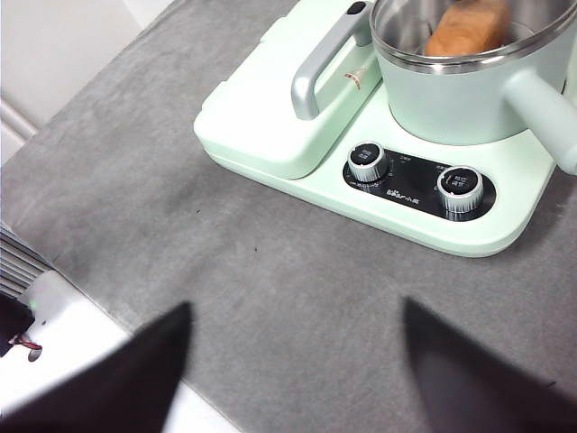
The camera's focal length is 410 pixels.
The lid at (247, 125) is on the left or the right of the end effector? Left.
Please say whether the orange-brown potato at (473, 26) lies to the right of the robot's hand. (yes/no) yes
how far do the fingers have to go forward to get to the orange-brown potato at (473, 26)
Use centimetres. 24.0 centimetres along the approach axis.
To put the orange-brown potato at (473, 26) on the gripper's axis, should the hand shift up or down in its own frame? You'd move up.
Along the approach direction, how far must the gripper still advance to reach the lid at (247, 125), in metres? Estimated 0.324 metres.
